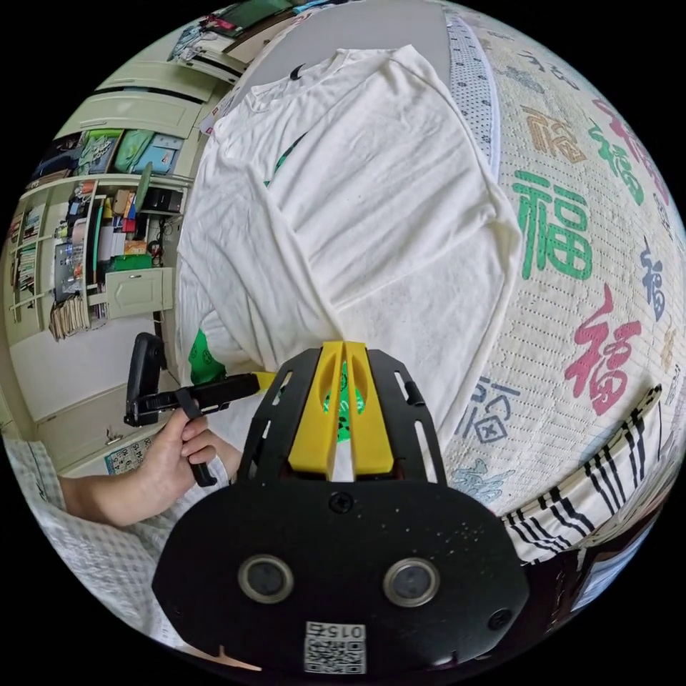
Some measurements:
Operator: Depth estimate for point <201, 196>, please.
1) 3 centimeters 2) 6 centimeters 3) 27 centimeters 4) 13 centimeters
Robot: 3
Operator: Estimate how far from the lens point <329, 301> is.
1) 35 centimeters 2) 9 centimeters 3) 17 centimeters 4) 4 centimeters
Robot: 3
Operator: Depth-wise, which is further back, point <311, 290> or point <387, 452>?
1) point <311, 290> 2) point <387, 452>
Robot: 1
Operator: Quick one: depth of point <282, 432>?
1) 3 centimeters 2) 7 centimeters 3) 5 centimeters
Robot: 2
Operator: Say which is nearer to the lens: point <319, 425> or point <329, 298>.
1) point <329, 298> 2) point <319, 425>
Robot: 2
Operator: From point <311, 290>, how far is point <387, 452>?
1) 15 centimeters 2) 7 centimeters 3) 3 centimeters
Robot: 1
